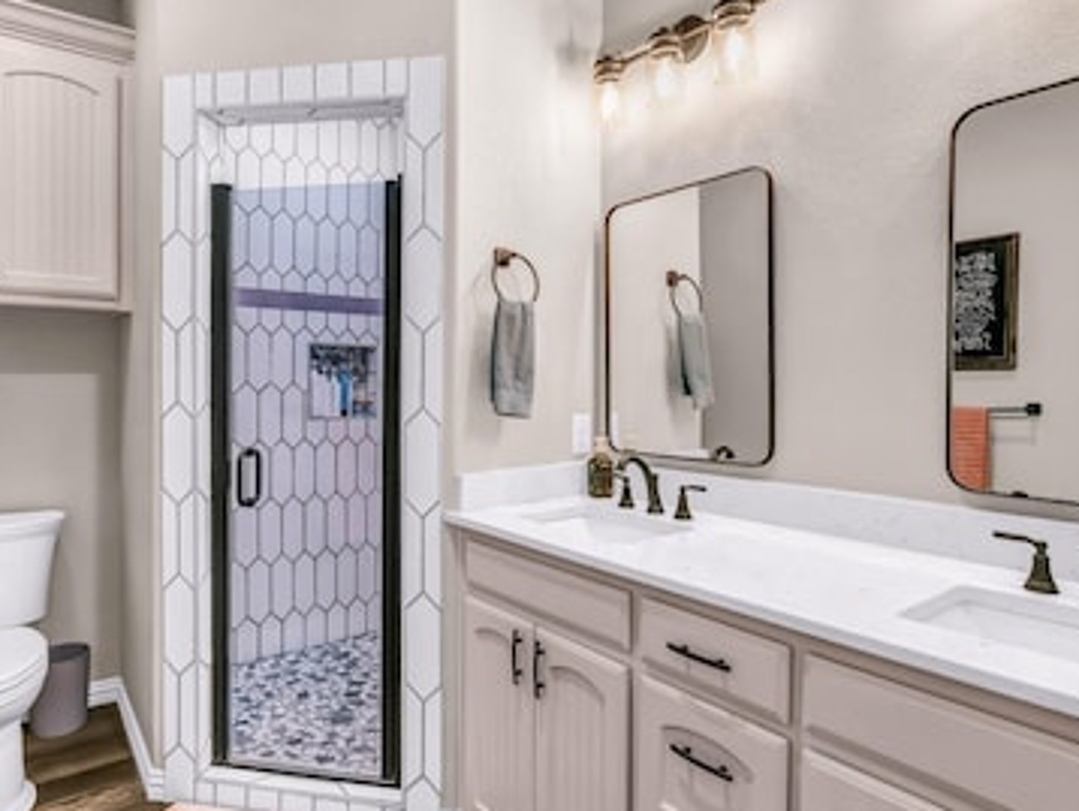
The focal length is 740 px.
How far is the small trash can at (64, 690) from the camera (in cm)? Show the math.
Edges: (64, 642), (59, 738)
Real size ~ 34.0 cm
Size in pixels = sqrt((64 - 59)**2 + (738 - 642)**2) = 96 px
Distance = focal length * real size / size in pixels = 740 * 34.0 / 96 = 262.1 cm
